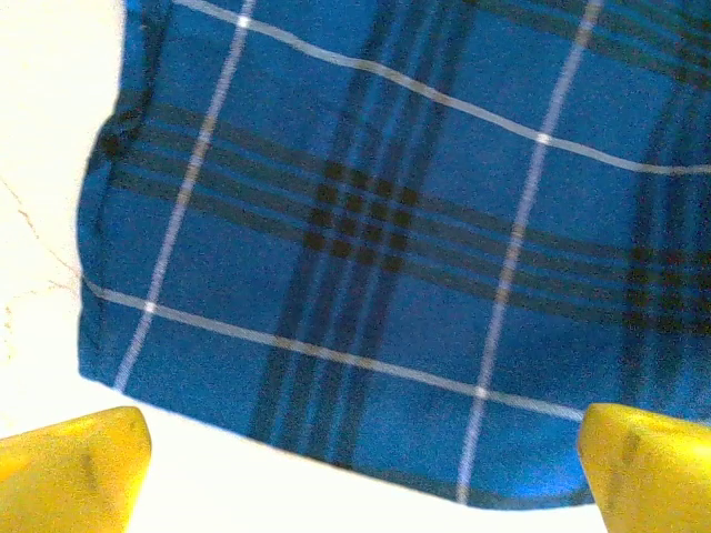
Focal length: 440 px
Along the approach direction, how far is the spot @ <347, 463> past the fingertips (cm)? 5.0 cm
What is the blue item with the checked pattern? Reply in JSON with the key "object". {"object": "plaid cloth"}
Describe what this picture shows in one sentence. A blue plaid cloth with dark and white stripes lies on a pale surface, with two yellow gripper fingertips at the bottom corners.
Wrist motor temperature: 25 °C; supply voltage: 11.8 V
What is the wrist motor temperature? 25 °C
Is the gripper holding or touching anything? No, the gripper's fingers are open and don't appear to be holding anything.
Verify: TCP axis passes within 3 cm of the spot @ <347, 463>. No
